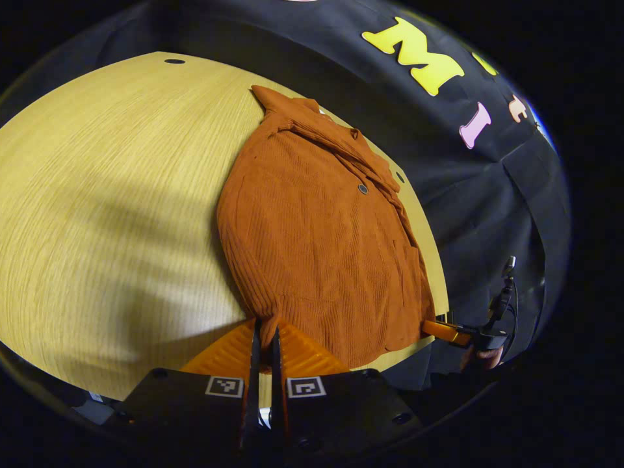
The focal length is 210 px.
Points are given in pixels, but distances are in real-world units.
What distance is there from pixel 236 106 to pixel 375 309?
392 mm

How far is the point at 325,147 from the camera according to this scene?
0.357m

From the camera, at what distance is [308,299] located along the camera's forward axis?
0.181 metres

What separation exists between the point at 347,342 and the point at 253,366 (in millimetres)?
141

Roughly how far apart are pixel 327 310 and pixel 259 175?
0.566 ft

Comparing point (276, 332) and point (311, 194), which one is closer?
point (276, 332)

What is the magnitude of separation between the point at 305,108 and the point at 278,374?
48.7cm

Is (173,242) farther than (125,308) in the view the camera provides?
Yes

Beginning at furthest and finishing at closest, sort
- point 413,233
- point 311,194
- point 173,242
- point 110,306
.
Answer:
point 413,233 → point 311,194 → point 173,242 → point 110,306

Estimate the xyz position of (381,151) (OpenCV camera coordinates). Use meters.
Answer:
(0.299, -0.376, 0.764)

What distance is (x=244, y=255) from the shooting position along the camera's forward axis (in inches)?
5.74

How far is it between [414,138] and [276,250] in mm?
840

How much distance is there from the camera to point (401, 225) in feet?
1.428

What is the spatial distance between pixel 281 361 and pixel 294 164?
25.0 cm

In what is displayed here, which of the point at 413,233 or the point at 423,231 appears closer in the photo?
the point at 413,233

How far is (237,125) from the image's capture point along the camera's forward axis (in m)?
0.235

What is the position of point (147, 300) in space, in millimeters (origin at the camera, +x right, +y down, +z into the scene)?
(-102, 49, 95)

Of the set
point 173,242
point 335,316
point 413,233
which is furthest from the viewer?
point 413,233

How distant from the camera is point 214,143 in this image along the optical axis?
19.3 centimetres

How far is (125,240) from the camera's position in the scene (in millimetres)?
98

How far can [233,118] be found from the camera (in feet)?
0.776

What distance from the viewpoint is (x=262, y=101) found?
0.305 meters

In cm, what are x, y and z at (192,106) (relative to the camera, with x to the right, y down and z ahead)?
(-14.8, -20.0, 19.6)
